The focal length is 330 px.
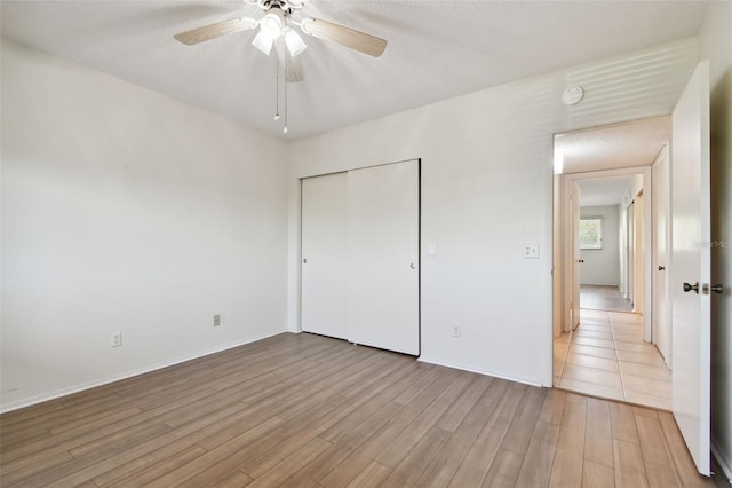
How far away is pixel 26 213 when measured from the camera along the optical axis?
7.70ft

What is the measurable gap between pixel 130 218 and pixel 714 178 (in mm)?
4230

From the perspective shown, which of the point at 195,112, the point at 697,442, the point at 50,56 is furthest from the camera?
the point at 195,112

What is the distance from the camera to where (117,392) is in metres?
2.59

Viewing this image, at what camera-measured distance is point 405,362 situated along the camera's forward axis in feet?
10.7

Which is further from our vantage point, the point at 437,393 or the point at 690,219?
the point at 437,393

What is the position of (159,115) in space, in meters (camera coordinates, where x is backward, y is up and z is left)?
(-3.08, 1.21, 1.94)

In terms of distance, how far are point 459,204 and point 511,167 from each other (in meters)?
0.55

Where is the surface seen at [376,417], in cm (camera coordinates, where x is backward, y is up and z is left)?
(-223, -118, -7)

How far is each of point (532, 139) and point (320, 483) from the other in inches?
112

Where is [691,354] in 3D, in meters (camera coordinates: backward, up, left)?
(-1.78, -0.60, -1.76)

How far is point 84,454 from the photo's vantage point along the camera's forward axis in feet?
6.05

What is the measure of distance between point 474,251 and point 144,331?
3096mm

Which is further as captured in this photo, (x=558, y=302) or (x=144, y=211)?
(x=558, y=302)

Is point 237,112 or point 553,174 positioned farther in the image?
point 237,112

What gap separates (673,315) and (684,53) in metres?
1.77

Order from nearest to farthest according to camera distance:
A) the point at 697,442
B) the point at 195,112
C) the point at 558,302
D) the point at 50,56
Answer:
the point at 697,442
the point at 50,56
the point at 195,112
the point at 558,302

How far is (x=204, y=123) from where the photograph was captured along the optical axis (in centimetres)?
344

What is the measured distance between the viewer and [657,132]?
3.21 m

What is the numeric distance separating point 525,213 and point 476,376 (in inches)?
58.6

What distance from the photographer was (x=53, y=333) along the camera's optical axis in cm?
246

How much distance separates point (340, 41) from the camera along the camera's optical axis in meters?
1.82

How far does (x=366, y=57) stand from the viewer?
2.43 m
